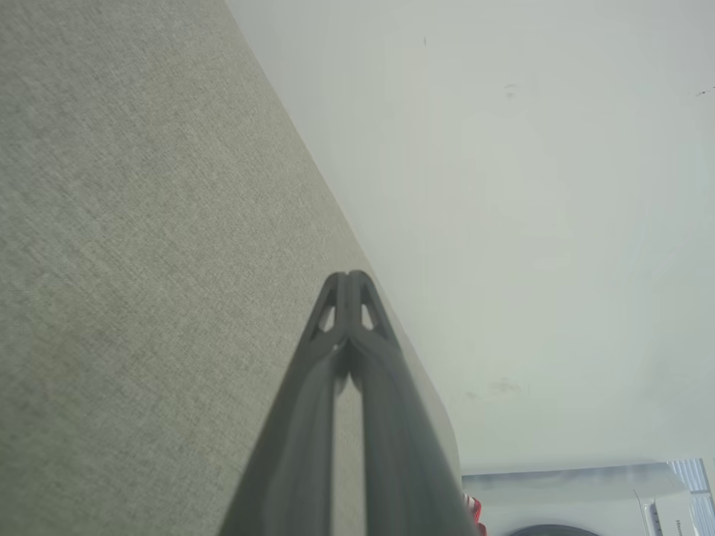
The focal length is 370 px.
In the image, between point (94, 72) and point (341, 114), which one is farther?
point (341, 114)

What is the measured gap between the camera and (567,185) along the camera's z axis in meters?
0.589

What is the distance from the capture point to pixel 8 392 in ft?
0.394

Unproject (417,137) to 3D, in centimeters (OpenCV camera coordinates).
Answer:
(9.3, -20.5, 56.5)

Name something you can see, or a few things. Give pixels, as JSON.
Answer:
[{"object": "white appliance", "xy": [574, 502]}]

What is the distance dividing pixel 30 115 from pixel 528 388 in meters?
1.053

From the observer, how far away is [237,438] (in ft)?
0.668

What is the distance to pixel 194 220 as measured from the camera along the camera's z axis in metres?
0.211

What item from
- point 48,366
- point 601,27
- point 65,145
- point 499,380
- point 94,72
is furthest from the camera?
point 499,380

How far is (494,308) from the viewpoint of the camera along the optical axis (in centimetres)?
77.4

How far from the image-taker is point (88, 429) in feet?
0.460

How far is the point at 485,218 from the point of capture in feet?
2.104

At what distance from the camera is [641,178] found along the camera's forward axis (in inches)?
22.35

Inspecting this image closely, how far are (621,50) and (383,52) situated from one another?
1.051 ft

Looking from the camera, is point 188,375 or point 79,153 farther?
point 188,375

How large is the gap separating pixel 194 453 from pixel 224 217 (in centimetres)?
13.5

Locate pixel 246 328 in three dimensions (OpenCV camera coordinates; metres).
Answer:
(-0.069, 0.037, 0.228)

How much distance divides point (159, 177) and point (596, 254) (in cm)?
72.6
